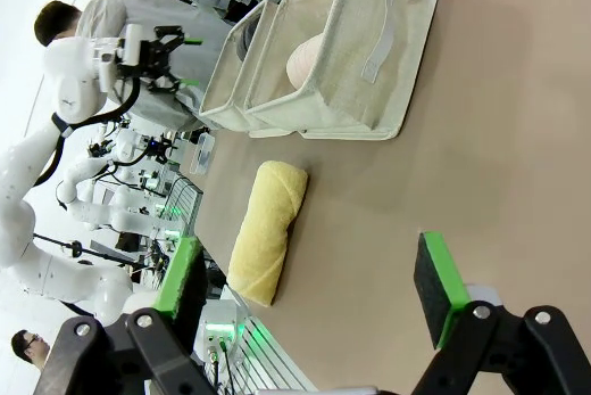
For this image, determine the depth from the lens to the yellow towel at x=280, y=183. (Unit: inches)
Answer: Looks like 23.9 in.
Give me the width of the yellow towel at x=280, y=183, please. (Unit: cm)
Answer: It measures about 7.1 cm.
